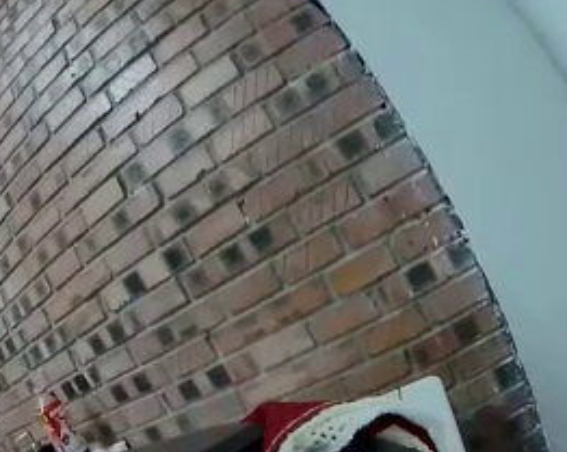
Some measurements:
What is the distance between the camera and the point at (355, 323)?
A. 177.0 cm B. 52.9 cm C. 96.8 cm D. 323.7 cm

B

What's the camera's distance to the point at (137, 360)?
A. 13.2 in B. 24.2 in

B

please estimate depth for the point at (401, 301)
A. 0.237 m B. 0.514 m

B

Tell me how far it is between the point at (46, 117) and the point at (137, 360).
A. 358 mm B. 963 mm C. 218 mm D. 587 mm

D

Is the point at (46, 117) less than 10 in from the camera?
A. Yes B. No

B

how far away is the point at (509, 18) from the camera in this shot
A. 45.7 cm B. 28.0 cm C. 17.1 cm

C

